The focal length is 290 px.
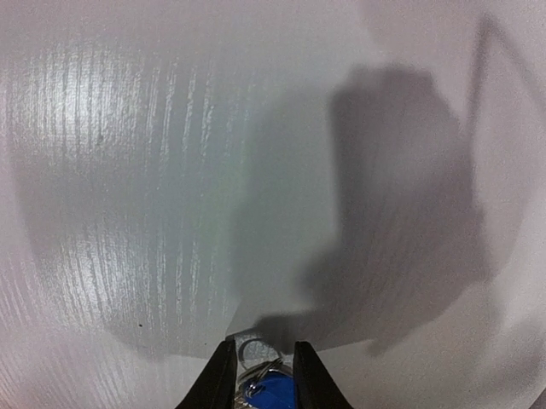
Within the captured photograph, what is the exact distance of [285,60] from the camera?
2.53 inches

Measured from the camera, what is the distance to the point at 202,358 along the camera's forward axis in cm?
8.7

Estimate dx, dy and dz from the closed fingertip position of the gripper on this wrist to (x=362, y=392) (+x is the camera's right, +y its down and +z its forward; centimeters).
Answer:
(4.1, 2.8, 0.8)

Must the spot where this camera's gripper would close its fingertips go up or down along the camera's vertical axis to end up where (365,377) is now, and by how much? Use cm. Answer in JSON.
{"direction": "down", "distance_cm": 1.7}

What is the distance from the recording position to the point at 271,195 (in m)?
0.074

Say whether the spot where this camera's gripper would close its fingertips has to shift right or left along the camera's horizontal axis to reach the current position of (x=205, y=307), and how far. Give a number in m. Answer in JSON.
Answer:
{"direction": "left", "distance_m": 0.018}

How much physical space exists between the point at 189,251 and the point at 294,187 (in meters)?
0.032

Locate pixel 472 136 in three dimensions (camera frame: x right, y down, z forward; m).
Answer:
(0.065, -0.022, 0.075)

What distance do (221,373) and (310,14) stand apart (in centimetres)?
9.7

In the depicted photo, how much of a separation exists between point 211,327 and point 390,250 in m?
0.059

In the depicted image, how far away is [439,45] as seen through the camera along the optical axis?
6.6 centimetres

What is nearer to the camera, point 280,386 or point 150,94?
point 150,94

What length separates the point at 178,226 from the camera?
0.241 ft

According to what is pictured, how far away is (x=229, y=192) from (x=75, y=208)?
0.044 m

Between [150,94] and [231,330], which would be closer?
[150,94]

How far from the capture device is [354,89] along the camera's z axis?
0.068 m

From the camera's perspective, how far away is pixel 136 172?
0.068 meters

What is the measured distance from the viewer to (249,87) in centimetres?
6.5

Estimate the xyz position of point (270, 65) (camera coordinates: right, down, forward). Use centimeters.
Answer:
(0.1, -3.3, 6.4)

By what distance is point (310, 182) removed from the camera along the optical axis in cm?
7.4

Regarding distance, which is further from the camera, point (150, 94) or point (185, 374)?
point (185, 374)

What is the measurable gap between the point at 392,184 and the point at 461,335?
0.085 m

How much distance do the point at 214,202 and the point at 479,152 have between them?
3.30 inches

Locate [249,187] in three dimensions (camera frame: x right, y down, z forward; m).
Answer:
(-0.004, -0.004, 0.072)

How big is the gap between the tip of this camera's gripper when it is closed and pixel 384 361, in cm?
4.8
